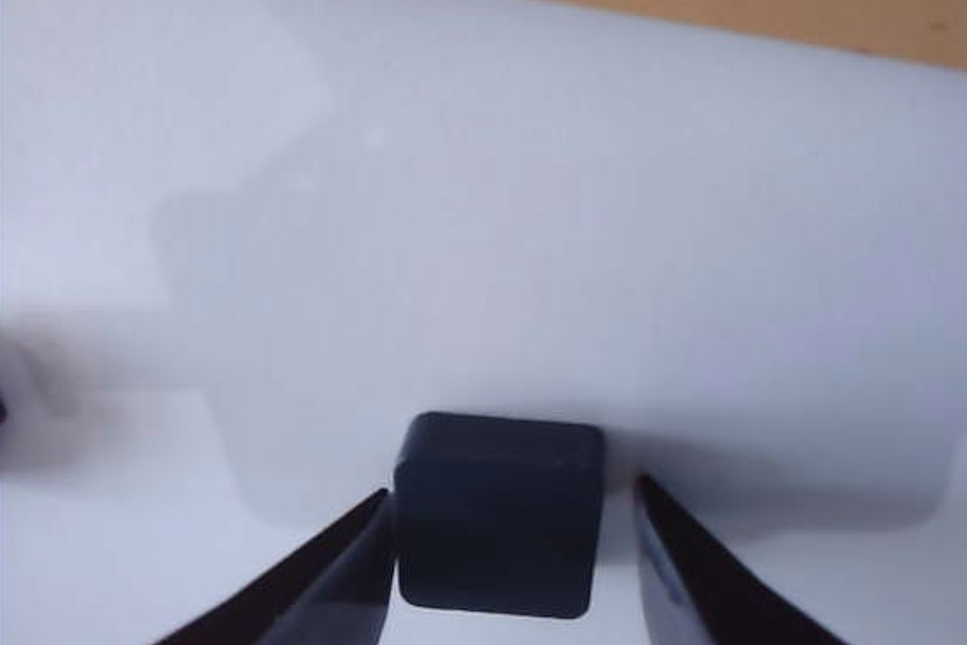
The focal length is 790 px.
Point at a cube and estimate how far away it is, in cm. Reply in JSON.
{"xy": [500, 510], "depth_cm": 11.4}
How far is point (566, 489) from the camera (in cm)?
11.2
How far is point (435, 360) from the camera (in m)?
0.118
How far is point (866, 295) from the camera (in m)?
0.113
